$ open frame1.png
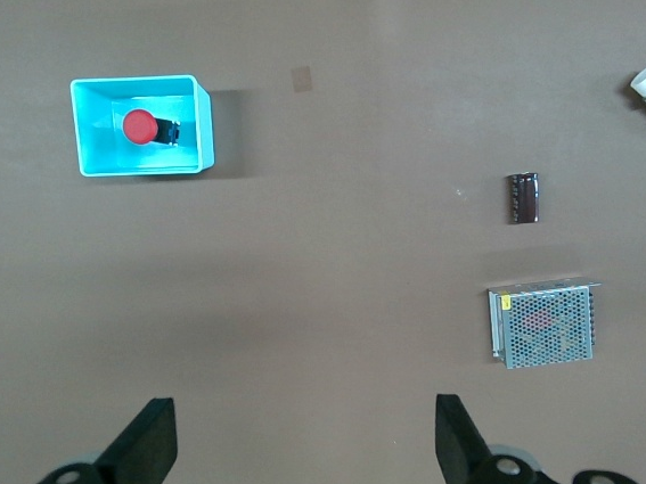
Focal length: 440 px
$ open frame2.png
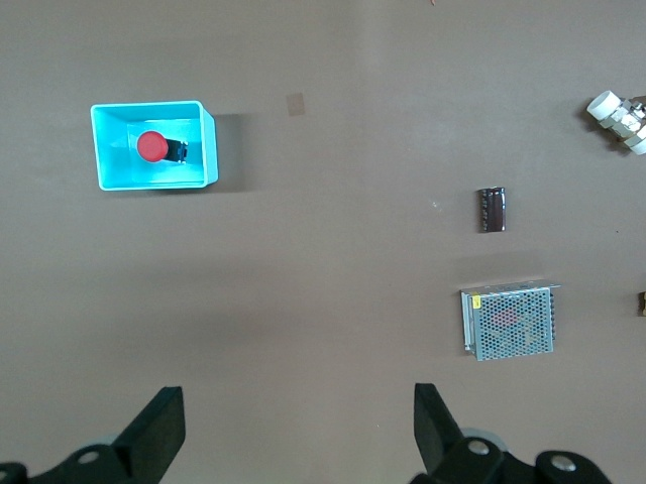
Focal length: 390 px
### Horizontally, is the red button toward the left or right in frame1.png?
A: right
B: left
B

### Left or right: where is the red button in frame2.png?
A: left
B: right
A

